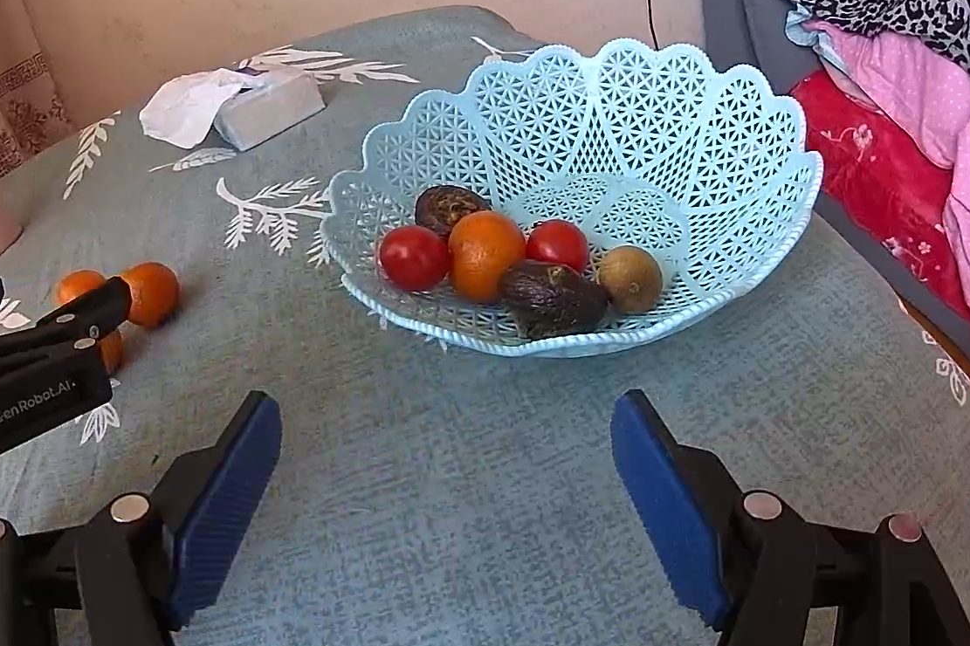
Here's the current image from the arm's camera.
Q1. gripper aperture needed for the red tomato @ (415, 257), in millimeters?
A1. About 28 millimeters.

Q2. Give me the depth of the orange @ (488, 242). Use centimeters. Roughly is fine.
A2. It's about 22 centimeters away.

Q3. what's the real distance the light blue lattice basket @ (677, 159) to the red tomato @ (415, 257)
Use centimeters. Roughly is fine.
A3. roughly 15 centimeters

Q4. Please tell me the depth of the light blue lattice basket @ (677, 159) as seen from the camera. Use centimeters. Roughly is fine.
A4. 26 centimeters from the camera.

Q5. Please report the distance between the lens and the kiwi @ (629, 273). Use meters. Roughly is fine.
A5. I'd estimate 0.19 meters.

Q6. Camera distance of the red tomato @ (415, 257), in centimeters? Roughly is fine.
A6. Maybe 21 centimeters.

